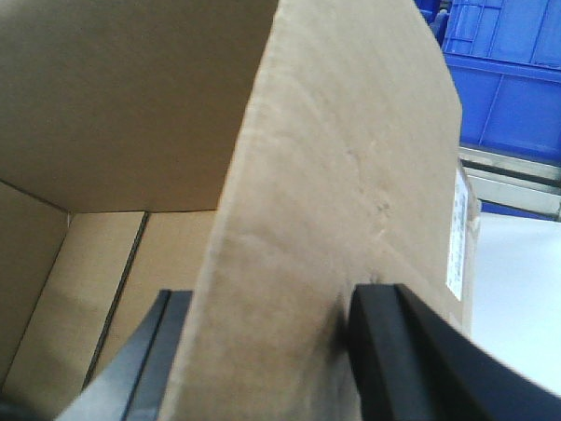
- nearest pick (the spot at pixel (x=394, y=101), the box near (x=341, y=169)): The box near (x=341, y=169).
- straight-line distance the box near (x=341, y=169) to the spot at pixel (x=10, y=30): 188 millimeters.
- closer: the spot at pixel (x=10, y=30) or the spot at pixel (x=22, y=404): The spot at pixel (x=10, y=30).
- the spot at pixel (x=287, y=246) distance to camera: 90 millimeters.
